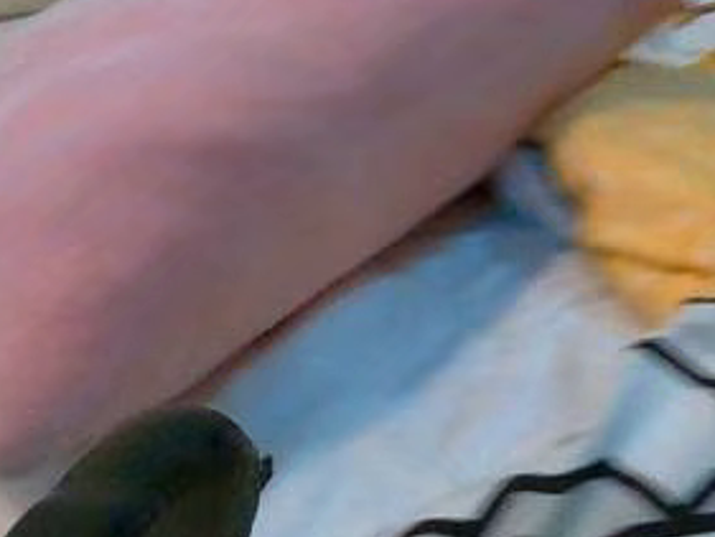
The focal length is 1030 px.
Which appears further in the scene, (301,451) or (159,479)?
(301,451)

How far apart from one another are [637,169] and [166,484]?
0.39 metres

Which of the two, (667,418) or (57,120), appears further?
(57,120)

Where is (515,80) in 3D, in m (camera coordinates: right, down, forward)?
(0.069, -0.081, 0.449)

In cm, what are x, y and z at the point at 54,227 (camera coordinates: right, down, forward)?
(-9.1, -1.1, 33.6)

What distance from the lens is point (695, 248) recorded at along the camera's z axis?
39.8 centimetres

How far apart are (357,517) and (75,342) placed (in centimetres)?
10.4

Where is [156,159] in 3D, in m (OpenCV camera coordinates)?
(-0.063, -0.034, 0.351)

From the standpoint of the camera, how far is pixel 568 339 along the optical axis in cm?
40.9

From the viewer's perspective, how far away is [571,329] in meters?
0.42

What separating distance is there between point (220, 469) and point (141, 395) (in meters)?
0.25

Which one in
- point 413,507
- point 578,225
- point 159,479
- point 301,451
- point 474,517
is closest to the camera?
point 159,479

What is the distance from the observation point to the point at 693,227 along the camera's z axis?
0.41 m

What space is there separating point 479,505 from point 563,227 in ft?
0.65

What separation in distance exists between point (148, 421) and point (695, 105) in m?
0.47

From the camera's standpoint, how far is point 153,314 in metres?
0.34

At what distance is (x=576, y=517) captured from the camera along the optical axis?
290 mm

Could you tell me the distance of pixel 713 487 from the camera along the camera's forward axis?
28.5 centimetres

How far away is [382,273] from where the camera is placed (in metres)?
0.46

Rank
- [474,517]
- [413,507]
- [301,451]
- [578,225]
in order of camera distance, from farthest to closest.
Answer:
1. [578,225]
2. [301,451]
3. [413,507]
4. [474,517]

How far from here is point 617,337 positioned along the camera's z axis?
0.40 metres

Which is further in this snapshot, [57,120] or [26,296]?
[57,120]

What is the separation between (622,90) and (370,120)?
0.549 feet
